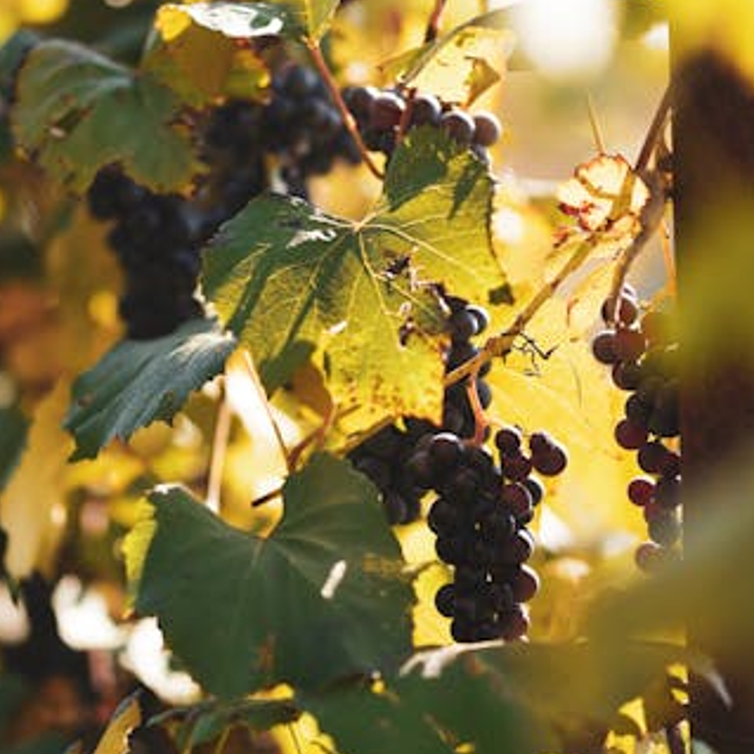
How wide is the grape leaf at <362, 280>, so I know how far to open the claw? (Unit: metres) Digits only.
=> 0.130
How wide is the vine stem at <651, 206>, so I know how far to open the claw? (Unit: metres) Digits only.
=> 0.008
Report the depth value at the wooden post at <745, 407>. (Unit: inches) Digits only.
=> 39.7
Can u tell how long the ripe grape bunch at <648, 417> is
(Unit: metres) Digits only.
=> 0.126
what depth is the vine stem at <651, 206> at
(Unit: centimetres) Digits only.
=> 110.9
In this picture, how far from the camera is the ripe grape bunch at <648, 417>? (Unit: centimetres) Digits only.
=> 110.8
